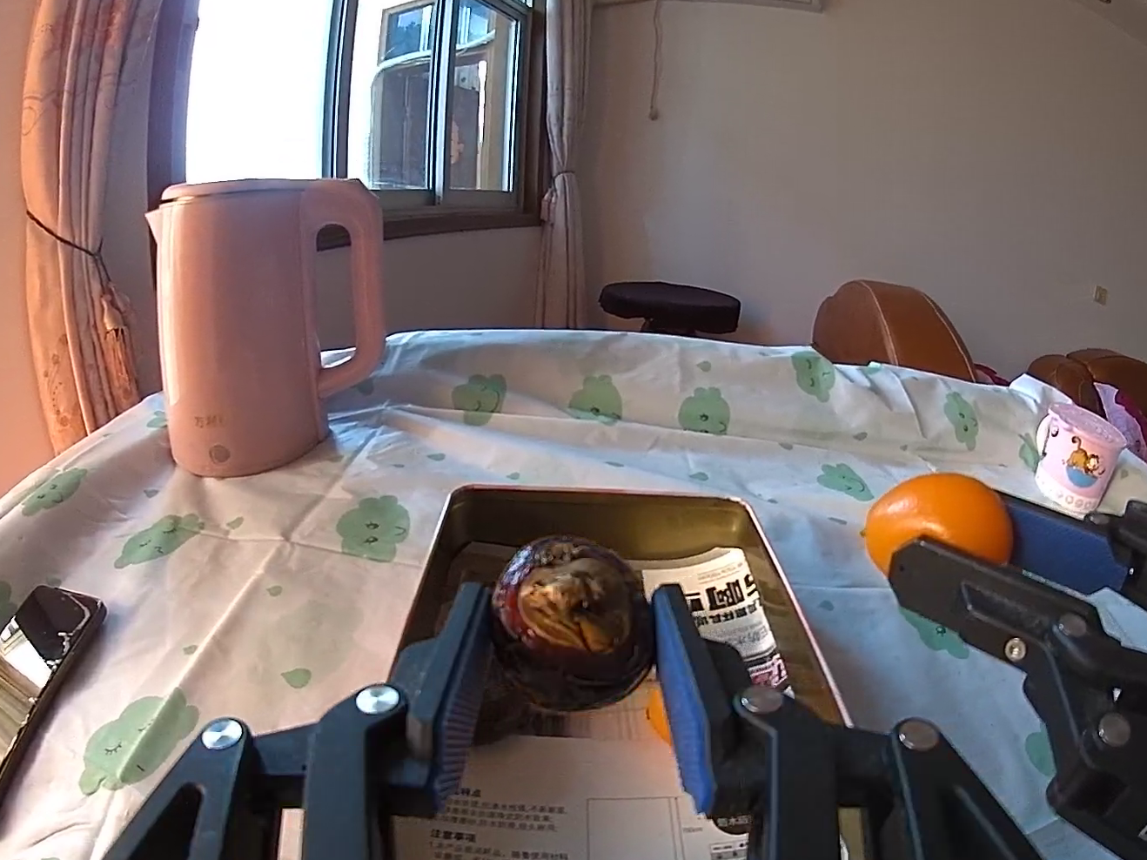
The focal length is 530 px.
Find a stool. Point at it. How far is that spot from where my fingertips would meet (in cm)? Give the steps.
Where the fingertips would meet: pixel (569, 603), depth ≈ 13.1 cm
Stool: pixel (680, 310), depth ≈ 201.0 cm
Ahead = object depth − fingertip depth = 201.0 − 13.1 = 187.9 cm
Right of the fingertips ≈ 43.3 cm
Down from the fingertips ≈ -64.3 cm
Total distance = √(ahead² + right² + down²) = √(187.9² + 43.3² + (-64.3)²) = 203.3 cm
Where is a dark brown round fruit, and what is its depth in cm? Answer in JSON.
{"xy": [573, 636], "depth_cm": 10.2}
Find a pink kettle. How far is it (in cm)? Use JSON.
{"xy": [244, 381], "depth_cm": 32.2}
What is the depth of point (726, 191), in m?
2.193
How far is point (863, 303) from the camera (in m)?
1.412
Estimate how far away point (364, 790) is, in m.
0.057
